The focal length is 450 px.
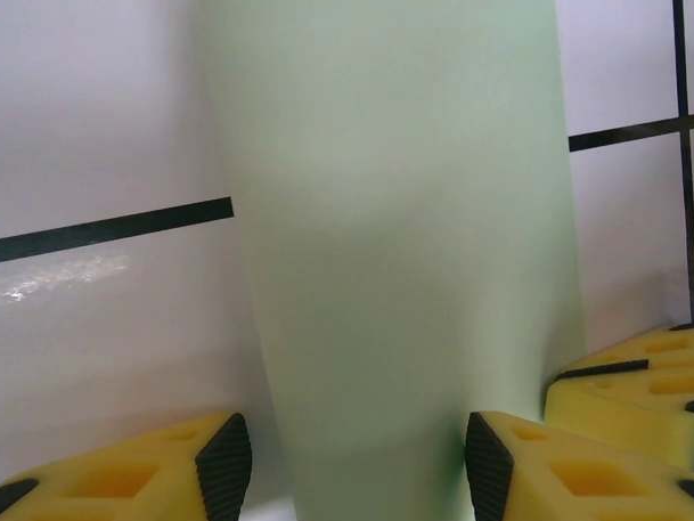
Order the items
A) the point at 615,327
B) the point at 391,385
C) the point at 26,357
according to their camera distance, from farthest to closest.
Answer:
the point at 615,327, the point at 391,385, the point at 26,357

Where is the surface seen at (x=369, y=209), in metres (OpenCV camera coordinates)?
(0.005, -0.011, 0.096)

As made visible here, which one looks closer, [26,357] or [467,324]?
[26,357]

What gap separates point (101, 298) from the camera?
0.083 m

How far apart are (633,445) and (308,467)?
0.222 ft

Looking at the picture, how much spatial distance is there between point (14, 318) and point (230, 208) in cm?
4.3

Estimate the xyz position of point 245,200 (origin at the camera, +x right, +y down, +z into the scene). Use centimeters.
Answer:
(-2.0, -1.2, 8.8)

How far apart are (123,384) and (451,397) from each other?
7.1cm

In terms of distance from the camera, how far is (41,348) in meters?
0.081

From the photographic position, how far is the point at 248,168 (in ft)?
0.288

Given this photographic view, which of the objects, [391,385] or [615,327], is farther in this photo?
[615,327]

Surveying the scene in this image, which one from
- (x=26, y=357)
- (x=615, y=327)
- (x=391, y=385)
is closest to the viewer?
(x=26, y=357)

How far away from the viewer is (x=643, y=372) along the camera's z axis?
0.103 meters

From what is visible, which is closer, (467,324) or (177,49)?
(177,49)

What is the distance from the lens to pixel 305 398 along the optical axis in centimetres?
9.5

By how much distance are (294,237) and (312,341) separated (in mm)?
22

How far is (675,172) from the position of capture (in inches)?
4.92

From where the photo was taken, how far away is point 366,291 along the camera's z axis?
0.317 feet

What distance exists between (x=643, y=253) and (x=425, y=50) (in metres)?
0.083

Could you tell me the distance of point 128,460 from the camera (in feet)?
0.229

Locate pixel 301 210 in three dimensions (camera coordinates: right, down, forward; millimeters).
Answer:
(-9, -10, 91)

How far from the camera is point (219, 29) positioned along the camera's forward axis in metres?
0.084

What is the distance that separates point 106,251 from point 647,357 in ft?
0.406
